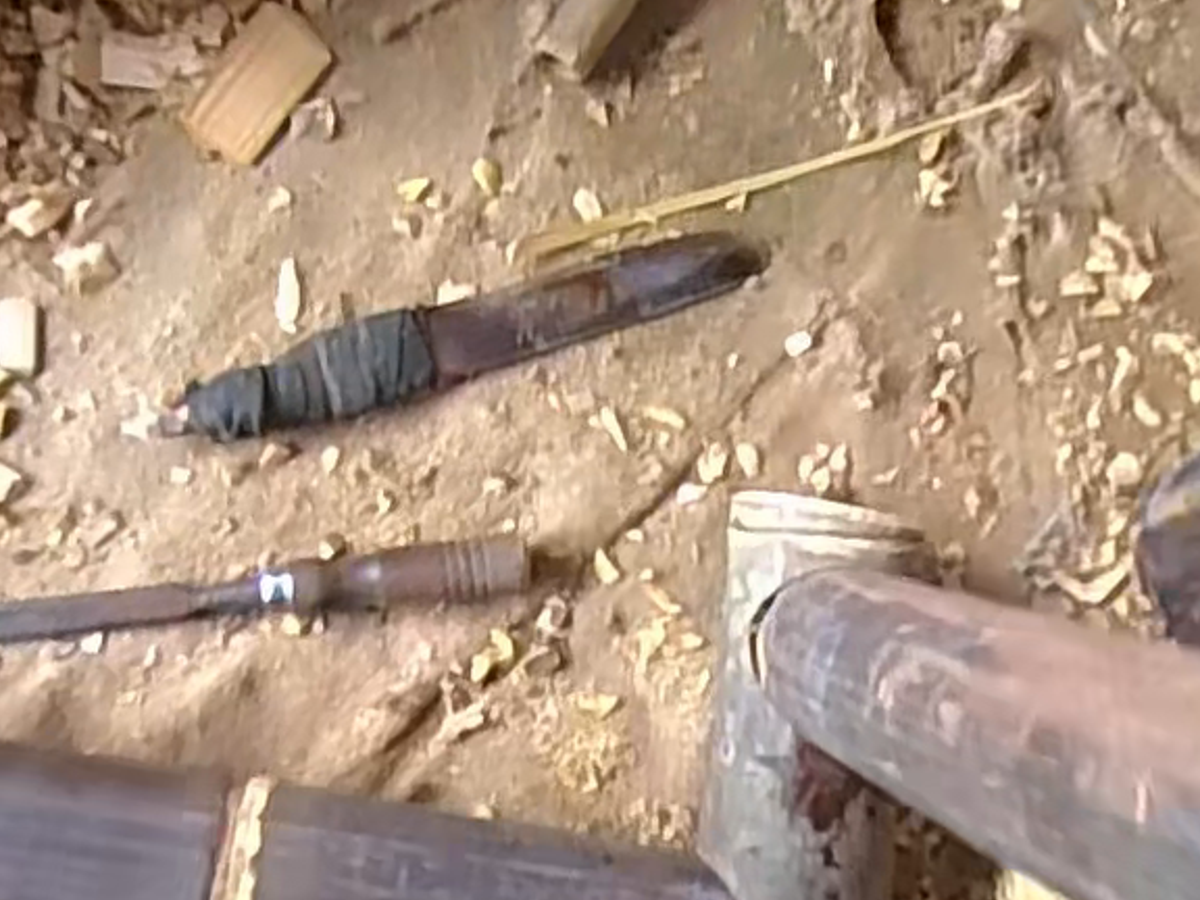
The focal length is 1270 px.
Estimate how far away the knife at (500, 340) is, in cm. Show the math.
Opposite edges: (165, 420), (767, 252)
Actual size across the view ≈ 26.9 cm
Apparent size = √((767 - 165)² + (420 - 252)²) = 625 px
Distance from the camera = focal length × actual size / apparent size = 1270 × 26.9 / 625 = 54.7 cm
